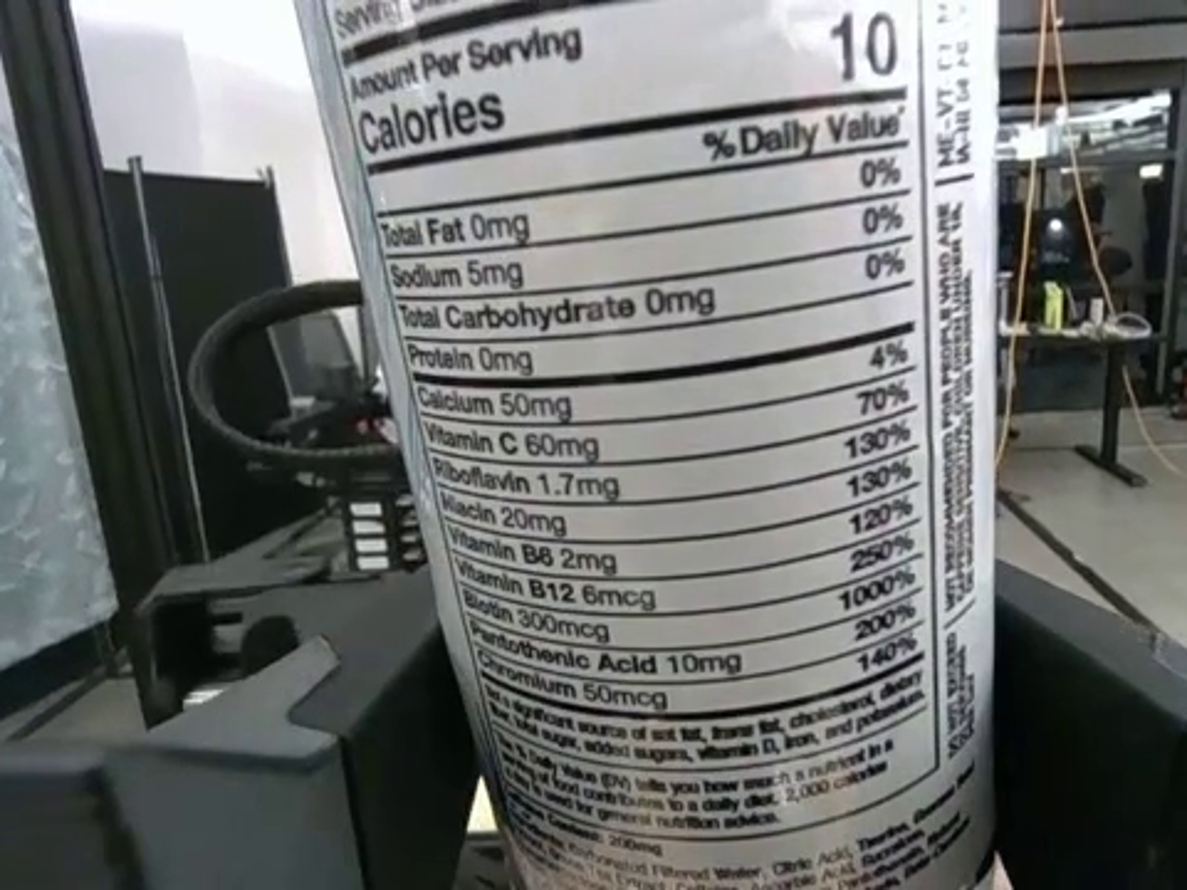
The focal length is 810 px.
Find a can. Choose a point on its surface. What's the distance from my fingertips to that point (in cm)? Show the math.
Where the fingertips would meet: pixel (731, 574), depth ≈ 10.9 cm
Can: pixel (666, 186), depth ≈ 5.3 cm
Ahead = object depth - fingertip depth = 5.3 - 10.9 = -5.6 cm
Right of the fingertips ≈ -1.0 cm
Down from the fingertips ≈ -3.5 cm
Distance = sqrt(ahead^2 + right^2 + down^2) = sqrt((-5.6)^2 + (-1.0)^2 + (-3.5)^2) = 6.7 cm
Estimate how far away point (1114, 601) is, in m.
2.847
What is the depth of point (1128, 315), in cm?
422.7
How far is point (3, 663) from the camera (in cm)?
210.3
